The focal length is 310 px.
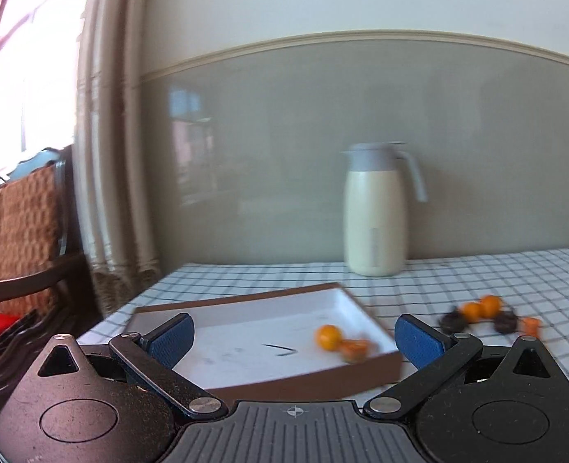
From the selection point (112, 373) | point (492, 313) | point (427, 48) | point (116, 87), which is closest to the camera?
point (112, 373)

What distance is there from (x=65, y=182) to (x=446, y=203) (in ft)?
3.39

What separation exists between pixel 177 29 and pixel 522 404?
3.249 feet

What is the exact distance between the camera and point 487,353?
7.7 cm

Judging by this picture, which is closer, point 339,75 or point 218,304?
point 218,304

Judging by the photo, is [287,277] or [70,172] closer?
[287,277]

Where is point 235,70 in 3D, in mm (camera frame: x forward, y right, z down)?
(705, -128, -415)

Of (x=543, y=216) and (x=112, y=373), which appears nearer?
(x=112, y=373)

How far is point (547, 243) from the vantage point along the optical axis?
0.61 m

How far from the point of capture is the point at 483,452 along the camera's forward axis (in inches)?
1.45

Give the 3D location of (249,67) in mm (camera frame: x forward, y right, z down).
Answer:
(697, -92, -416)

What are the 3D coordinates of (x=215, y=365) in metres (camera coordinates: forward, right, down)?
(0.355, -0.089, 0.169)

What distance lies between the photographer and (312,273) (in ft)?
2.20

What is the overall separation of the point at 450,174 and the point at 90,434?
2.519 ft

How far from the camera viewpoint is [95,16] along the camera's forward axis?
1.954 ft

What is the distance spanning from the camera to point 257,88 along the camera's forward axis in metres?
0.70

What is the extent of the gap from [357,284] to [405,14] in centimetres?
67.8

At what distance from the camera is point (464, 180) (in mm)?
643

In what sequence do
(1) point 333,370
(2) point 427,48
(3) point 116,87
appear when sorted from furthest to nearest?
(3) point 116,87 → (2) point 427,48 → (1) point 333,370

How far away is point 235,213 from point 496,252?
27.27 inches

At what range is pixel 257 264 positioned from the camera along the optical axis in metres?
0.79

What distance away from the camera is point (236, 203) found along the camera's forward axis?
2.524 ft

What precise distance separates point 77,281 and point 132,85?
560 mm
